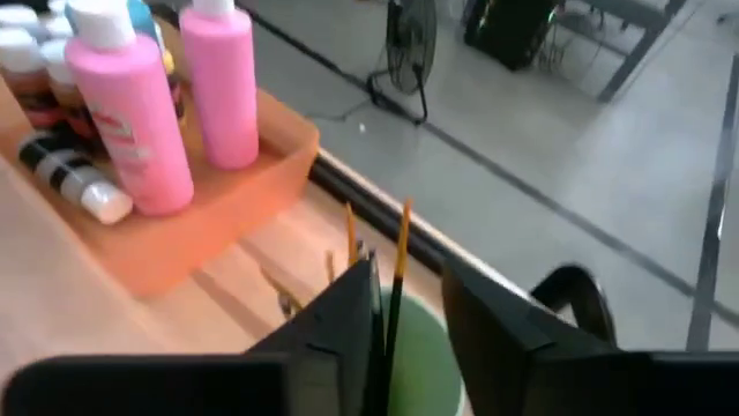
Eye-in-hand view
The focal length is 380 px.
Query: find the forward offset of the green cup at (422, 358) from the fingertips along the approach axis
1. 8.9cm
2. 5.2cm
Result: 2.
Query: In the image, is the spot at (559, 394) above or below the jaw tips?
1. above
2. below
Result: 2.
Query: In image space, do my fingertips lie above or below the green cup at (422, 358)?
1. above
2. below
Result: 1.
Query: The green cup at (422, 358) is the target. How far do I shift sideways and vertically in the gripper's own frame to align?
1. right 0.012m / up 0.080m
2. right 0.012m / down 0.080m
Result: 2.
